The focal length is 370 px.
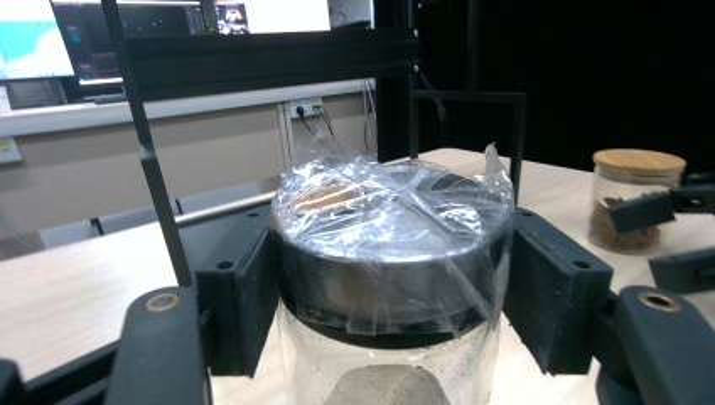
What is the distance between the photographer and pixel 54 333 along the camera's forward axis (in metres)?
0.295

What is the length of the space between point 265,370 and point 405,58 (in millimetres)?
466

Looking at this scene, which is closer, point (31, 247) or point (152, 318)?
point (152, 318)

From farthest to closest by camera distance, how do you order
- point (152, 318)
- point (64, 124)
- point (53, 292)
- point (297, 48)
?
point (64, 124) → point (297, 48) → point (53, 292) → point (152, 318)

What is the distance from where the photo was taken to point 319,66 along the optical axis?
481 mm

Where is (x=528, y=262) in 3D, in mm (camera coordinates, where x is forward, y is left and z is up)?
(80, -38, -13)

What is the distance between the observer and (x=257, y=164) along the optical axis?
177.3cm

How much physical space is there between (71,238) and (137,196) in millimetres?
803

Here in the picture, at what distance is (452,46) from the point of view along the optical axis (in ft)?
4.648

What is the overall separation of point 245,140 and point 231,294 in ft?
5.697

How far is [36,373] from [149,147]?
17.6 centimetres

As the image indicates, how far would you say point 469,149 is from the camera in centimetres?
150.5

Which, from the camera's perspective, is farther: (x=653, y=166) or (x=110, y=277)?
(x=110, y=277)

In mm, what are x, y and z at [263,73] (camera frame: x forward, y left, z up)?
(448, 115, 159)

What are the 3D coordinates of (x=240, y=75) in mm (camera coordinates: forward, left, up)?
(435, 139, 152)

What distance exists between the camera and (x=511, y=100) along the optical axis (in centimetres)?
42.8

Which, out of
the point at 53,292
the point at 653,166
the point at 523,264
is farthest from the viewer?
the point at 53,292

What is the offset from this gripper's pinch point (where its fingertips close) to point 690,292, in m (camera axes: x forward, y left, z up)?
(0.089, -0.176, -0.043)

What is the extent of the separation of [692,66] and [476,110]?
695mm

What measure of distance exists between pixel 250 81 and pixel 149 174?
23.7cm

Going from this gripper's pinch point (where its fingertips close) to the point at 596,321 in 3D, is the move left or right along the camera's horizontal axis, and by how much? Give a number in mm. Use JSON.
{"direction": "right", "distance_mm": 35}

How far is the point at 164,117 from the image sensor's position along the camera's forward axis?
1.486m

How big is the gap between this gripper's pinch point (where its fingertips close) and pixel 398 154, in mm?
1601

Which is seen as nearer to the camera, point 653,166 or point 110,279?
point 653,166

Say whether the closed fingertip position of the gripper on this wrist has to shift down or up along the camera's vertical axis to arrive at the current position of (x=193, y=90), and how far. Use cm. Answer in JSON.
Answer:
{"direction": "up", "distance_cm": 13.5}

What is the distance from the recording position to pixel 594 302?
6.9cm

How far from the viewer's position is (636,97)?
85.0cm
